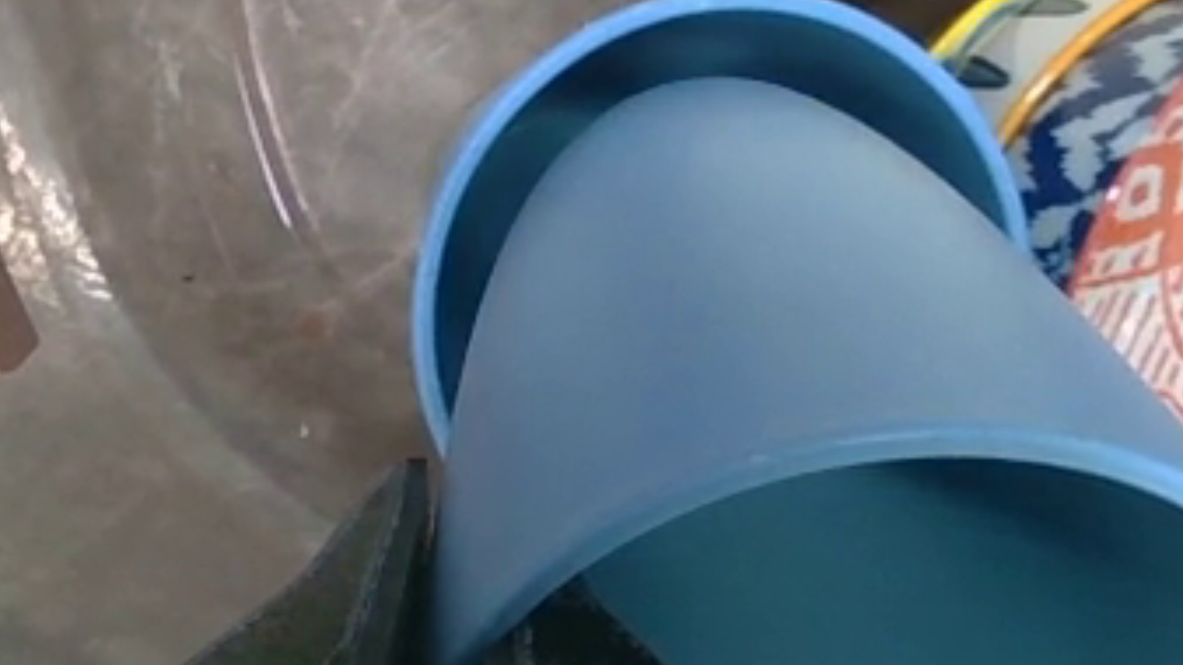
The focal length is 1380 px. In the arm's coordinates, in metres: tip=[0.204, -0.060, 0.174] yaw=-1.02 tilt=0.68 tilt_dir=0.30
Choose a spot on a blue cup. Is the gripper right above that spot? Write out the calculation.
Blue cup: pixel (782, 36)
Where the gripper would land: (356, 258)
Error right in the image ~ 0.051 m
Error up in the image ~ 0.050 m
Image right, in the arm's axes = (cos(yaw), sin(yaw)) = (cos(-1.02), sin(-1.02)) = (0.523, -0.852)
Image up, in the arm's axes = (-sin(yaw), cos(yaw)) = (0.852, 0.523)
Move = error right * image right + error up * image up = 0.051 * (0.523, -0.852) + 0.050 * (0.852, 0.523) = (0.069, -0.017) m
Target = tip + move = (0.204, -0.060) + (0.069, -0.017) = (0.273, -0.077) m
Distance to move = sqrt(0.069**2 + (-0.017)**2) = 0.071 m
Lined up (within 0.02 m)? 0.071 >= 0.02, so no
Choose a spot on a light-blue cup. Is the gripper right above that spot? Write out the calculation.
Light-blue cup: pixel (782, 400)
Where the gripper would land: (356, 258)
Error right in the image ~ 0.017 m
Error up in the image ~ 0.024 m, ignoring height (the point only appears below the landing spot because of the viewpoint)
Image right, in the arm's axes = (cos(yaw), sin(yaw)) = (cos(-1.02), sin(-1.02)) = (0.523, -0.852)
Image up, in the arm's axes = (-sin(yaw), cos(yaw)) = (0.852, 0.523)
Move = error right * image right + error up * image up = 0.017 * (0.523, -0.852) + 0.024 * (0.852, 0.523) = (0.029, -0.002) m
Target = tip + move = (0.204, -0.060) + (0.029, -0.002) = (0.233, -0.062) m
Distance to move = sqrt(0.029**2 + (-0.002)**2) = 0.029 m
Lined up (within 0.02 m)? 0.029 >= 0.02, so no
